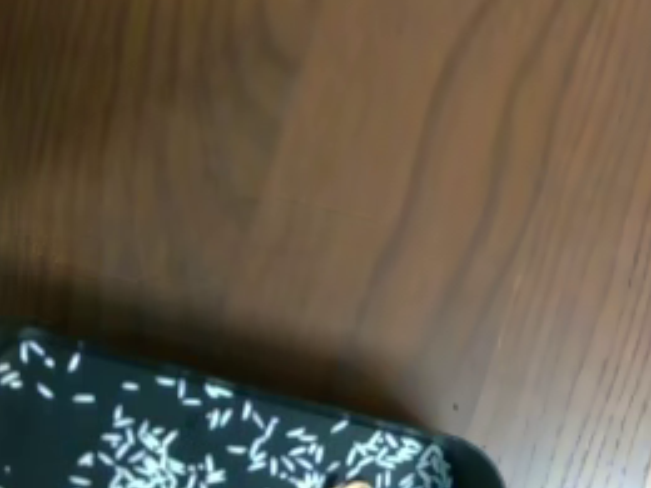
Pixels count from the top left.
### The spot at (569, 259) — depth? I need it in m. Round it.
As far as I can tell, the spot at (569, 259) is 0.30 m from the camera.

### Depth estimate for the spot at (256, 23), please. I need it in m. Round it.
From the viewpoint of this photo, the spot at (256, 23) is 0.30 m away.

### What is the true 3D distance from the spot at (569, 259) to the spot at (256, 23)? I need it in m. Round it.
Straight-line distance, the spot at (569, 259) to the spot at (256, 23): 0.14 m.

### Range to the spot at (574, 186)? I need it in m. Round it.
Seen from the camera, the spot at (574, 186) lies at a depth of 0.30 m.

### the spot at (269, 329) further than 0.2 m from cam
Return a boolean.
True

